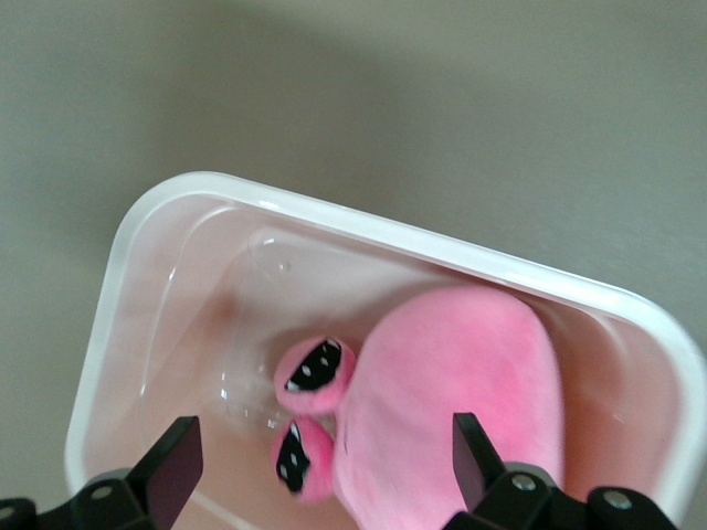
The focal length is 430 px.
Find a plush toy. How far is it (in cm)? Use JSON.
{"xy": [460, 348], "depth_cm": 25.6}
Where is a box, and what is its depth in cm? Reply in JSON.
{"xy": [229, 269], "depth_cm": 36.3}
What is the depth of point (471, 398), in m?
0.247
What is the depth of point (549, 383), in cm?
25.6
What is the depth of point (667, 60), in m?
0.326
